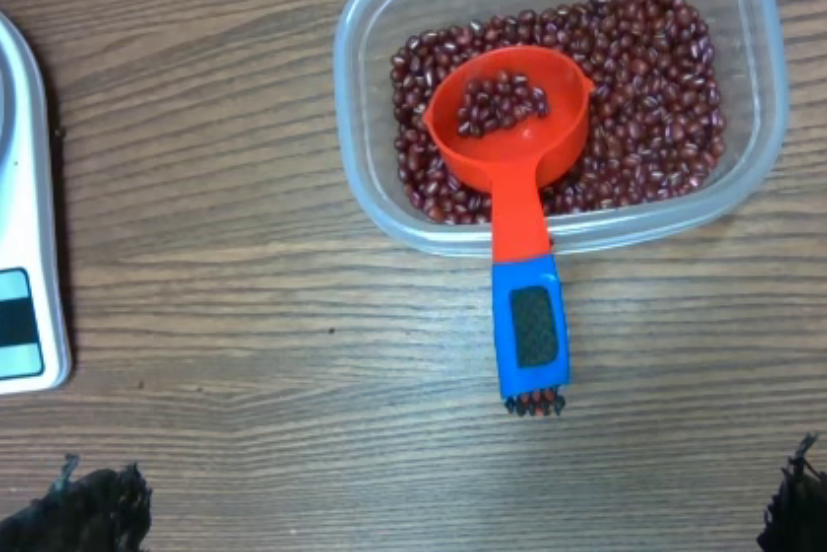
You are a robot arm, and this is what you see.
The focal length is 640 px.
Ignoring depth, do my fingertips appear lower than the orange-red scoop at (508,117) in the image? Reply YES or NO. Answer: YES
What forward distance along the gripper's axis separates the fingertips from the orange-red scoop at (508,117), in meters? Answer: 0.207 m
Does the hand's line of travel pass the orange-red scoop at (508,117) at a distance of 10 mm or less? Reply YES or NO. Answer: NO
